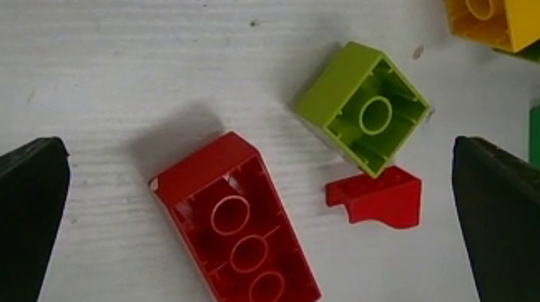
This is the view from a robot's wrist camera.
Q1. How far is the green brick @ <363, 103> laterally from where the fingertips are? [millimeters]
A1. Right by 32 millimeters

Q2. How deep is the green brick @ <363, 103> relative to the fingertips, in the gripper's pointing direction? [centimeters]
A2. 4 centimeters

